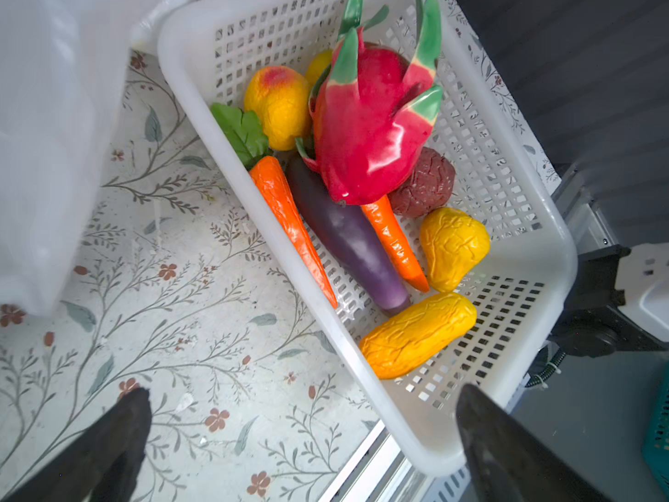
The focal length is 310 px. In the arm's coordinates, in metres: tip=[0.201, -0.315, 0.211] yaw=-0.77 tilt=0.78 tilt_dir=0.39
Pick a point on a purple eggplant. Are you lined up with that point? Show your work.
Purple eggplant: at (348, 236)
Where the gripper would land if it went straight down: (217, 343)
Error right in the image ~ 0.105 m
Error up in the image ~ 0.085 m
Image right, in the arm's axes = (cos(yaw), sin(yaw)) = (cos(-0.77), sin(-0.77)) = (0.718, -0.696)
Image up, in the arm's axes = (-sin(yaw), cos(yaw)) = (0.696, 0.718)
Move = error right * image right + error up * image up = 0.105 * (0.718, -0.696) + 0.085 * (0.696, 0.718) = (0.135, -0.012) m
Target = tip + move = (0.201, -0.315) + (0.135, -0.012) = (0.336, -0.327) m
Distance to move = sqrt(0.135**2 + (-0.012)**2) = 0.136 m
Lined up (within 0.02 m)? 0.136 >= 0.02, so no
